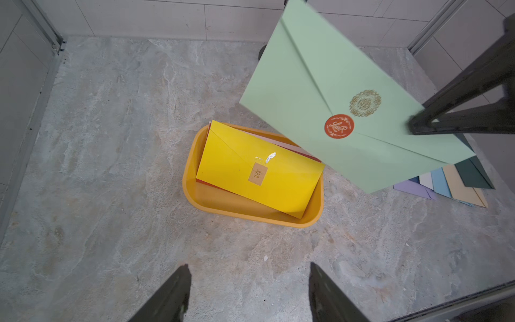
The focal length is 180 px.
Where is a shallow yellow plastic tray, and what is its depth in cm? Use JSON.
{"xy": [212, 199], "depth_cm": 34.3}
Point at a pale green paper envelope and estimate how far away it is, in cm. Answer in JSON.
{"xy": [313, 70], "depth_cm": 18.3}
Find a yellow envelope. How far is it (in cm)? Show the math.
Pixel: (253, 168)
Edge pixels: (204, 148), (312, 191)
Span in pixels = √((312 - 204)² + (191 - 148)²) = 116 px
Real span ≈ 21.3 cm
Depth = focal length · real span / span in pixels = 180 · 21.3 / 116 = 33.1 cm
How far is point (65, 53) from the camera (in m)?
0.426
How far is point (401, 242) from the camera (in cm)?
36.7
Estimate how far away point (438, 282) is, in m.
0.348
